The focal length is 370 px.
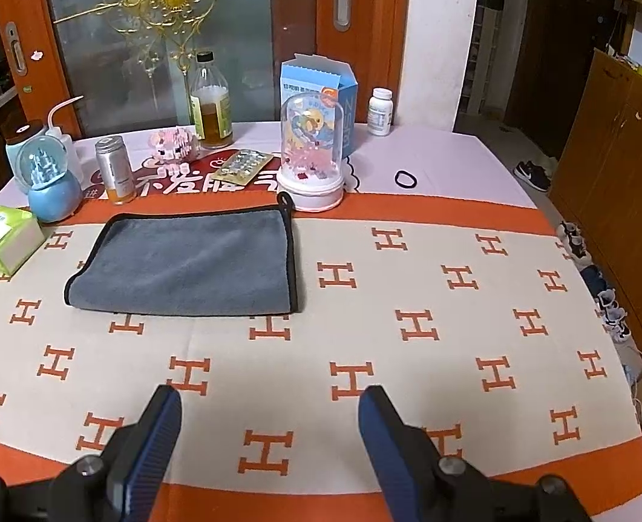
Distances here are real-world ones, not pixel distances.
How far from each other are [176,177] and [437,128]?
2.053 feet

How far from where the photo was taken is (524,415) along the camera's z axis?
35.1 centimetres

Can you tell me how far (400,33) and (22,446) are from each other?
3.136 ft

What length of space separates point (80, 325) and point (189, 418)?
0.20 metres

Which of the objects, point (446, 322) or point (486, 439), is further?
point (446, 322)

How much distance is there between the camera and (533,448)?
32.1 cm

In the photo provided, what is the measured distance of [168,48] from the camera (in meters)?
0.70

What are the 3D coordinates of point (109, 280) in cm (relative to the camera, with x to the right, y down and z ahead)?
(-27.0, 2.1, 41.9)

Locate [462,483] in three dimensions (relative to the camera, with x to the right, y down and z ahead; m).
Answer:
(0.037, 0.053, 0.075)

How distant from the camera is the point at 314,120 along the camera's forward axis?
480 millimetres

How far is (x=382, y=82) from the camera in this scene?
0.77m

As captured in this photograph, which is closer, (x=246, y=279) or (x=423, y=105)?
(x=246, y=279)

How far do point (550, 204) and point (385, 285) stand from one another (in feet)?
7.21

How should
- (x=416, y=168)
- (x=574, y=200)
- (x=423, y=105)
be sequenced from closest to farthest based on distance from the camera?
(x=416, y=168), (x=423, y=105), (x=574, y=200)

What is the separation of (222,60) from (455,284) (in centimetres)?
68.7

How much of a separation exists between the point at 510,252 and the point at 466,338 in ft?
0.68

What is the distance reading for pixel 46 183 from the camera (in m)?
0.48

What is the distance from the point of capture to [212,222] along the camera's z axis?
0.52 metres

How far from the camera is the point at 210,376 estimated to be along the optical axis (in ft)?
1.19

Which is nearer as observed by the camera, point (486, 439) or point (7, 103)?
point (486, 439)

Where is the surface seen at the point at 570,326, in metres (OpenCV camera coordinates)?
(0.367, 0.083, 0.444)

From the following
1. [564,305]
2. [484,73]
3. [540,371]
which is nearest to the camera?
[540,371]

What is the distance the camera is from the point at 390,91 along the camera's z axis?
2.576 feet
